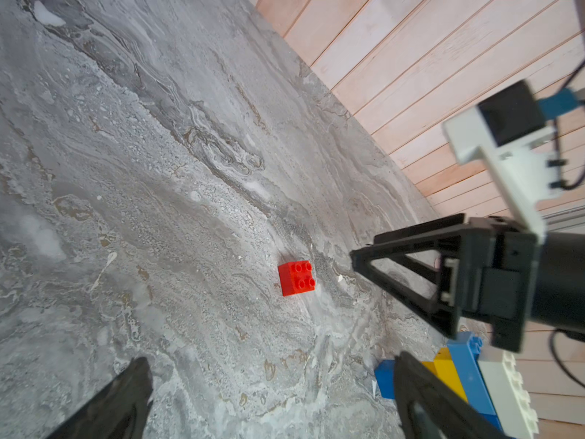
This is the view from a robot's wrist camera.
Operator: What's the range from the camera to the red brick at (x=297, y=278)?
Robot: Its depth is about 258mm.
Operator: Work out how far point (x=310, y=381) is from the camera's viewpoint.
Robot: It's about 250mm away.
Operator: please estimate depth for point (x=555, y=32)
Robot: Approximately 439mm.
